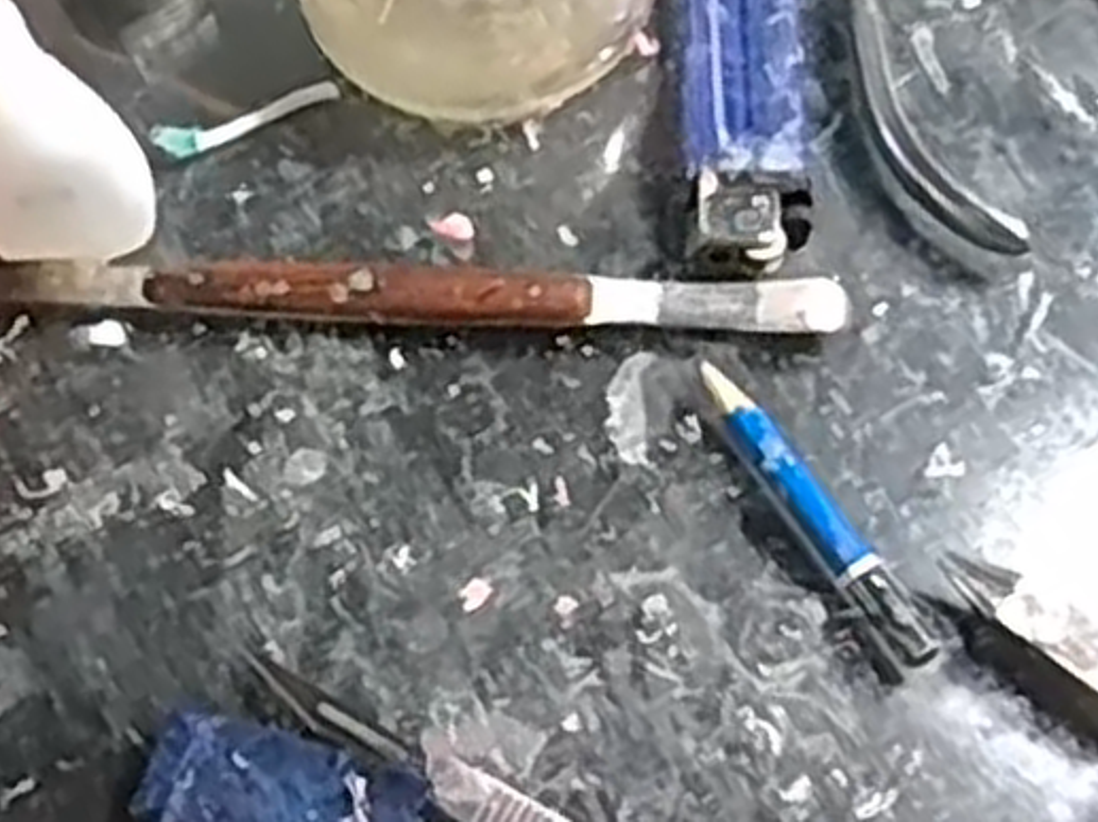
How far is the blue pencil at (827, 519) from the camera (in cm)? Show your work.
Opposite edges: (701, 361), (923, 665)
Real size parallel to the image plane ≈ 6.7 cm
Apparent size = √((923 − 701)² + (665 − 361)²) = 376 px
Focal length ≈ 1520 px
Distance from the camera = focal length × real size / apparent size = 1520 × 6.7 / 376 = 27.1 cm
